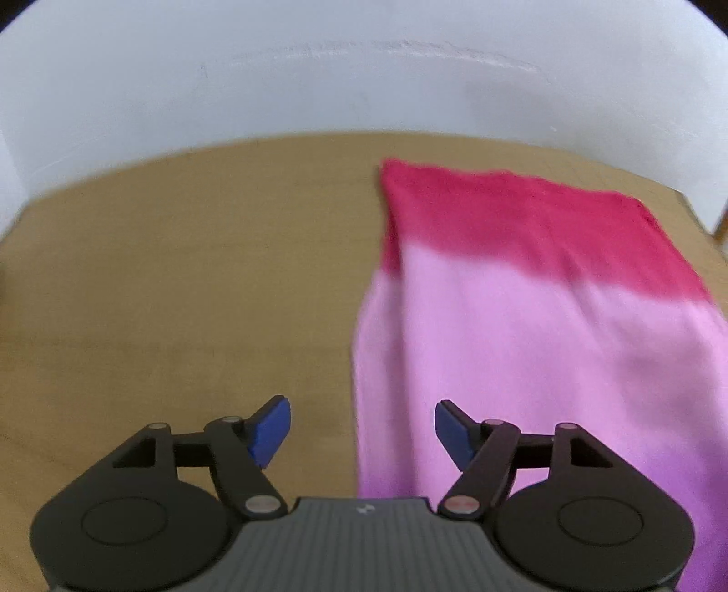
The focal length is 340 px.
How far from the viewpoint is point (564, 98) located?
1.524 feet

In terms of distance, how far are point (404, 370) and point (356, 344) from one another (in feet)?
0.15

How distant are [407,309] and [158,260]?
29.5 cm

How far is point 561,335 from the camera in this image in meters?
0.26

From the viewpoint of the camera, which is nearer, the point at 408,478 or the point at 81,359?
the point at 408,478

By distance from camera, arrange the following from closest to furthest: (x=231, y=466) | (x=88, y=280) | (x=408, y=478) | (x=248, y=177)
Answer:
(x=231, y=466), (x=408, y=478), (x=88, y=280), (x=248, y=177)

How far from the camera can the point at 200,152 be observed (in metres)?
0.54

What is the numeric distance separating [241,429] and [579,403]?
248 millimetres

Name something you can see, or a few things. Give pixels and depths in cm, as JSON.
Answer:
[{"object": "cloth", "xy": [523, 273], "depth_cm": 30.9}, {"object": "wooden table", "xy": [182, 273], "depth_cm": 33.4}, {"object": "white wall", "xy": [319, 68], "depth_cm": 46.1}]

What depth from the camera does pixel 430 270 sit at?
312 millimetres

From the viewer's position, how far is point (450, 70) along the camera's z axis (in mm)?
459

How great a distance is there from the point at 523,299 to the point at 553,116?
1.577 ft

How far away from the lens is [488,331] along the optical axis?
0.27 metres

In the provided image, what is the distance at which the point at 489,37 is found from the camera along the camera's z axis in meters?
0.40

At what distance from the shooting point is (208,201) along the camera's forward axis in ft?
1.38

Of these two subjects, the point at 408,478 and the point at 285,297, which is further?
the point at 285,297

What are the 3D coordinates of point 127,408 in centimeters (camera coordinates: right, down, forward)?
(-20.5, 7.8, 23.8)

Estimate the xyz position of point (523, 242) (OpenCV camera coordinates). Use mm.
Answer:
(174, -82, 336)
